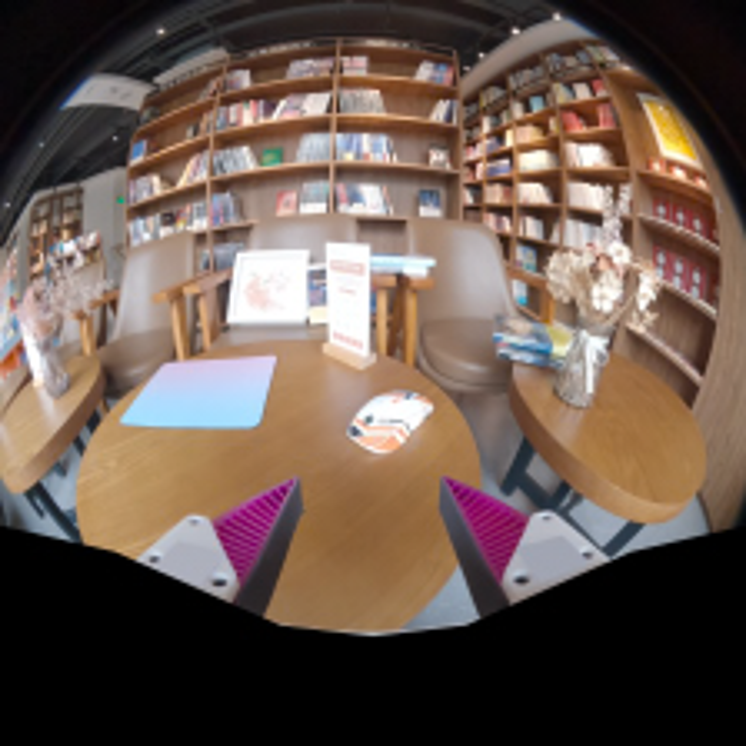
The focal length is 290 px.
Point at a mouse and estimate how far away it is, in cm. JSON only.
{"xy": [387, 421], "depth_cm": 34.1}
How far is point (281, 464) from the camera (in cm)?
31.2
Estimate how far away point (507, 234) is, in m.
2.714
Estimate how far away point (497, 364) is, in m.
0.754
